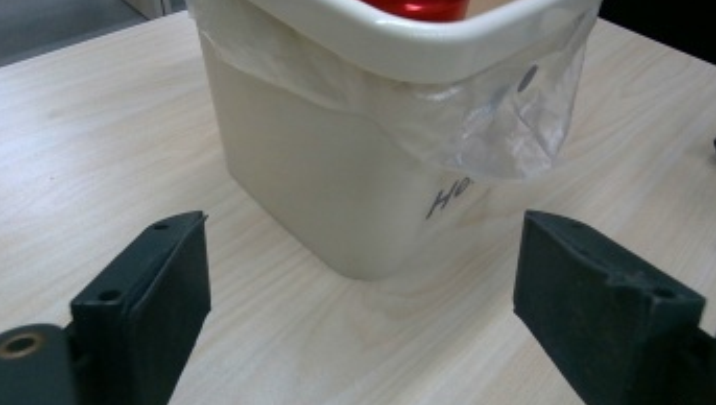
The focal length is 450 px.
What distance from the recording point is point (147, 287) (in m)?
0.069

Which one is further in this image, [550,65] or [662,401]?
[550,65]

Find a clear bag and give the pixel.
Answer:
[497,132]

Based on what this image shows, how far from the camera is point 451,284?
25.8cm

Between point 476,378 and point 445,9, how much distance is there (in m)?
0.168

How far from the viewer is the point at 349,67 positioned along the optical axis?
152mm

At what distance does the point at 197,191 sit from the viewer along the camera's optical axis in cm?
28.0

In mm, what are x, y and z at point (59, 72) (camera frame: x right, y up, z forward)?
(-237, 104, 344)

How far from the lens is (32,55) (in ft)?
4.544

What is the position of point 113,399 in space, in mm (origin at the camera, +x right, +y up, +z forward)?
(-37, -30, 66)

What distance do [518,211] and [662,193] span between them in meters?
0.116

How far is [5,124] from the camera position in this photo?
299 millimetres

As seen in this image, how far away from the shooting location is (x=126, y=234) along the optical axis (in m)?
0.251

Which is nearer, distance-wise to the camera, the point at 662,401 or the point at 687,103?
the point at 662,401

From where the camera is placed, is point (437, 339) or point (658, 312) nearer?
point (658, 312)

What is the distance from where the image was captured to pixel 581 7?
0.187m

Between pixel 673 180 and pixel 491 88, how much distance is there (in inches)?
9.92

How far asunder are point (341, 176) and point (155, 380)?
136mm
